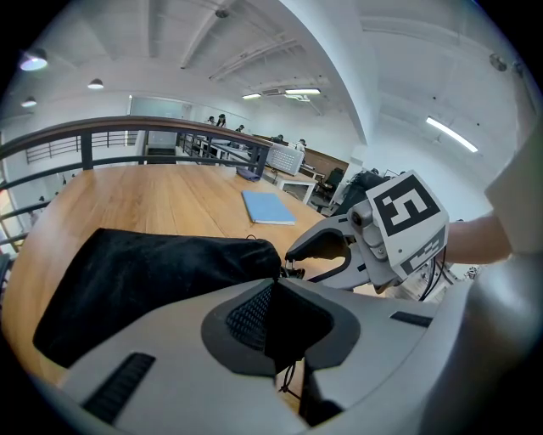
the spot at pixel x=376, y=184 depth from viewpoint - 105.1 centimetres
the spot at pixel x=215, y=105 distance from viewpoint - 399.8 centimetres
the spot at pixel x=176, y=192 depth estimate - 35.8 centimetres
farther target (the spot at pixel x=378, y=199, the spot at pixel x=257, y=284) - The spot at pixel x=378, y=199
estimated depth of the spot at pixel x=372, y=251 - 11.4 centimetres
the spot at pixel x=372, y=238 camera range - 11.7 centimetres
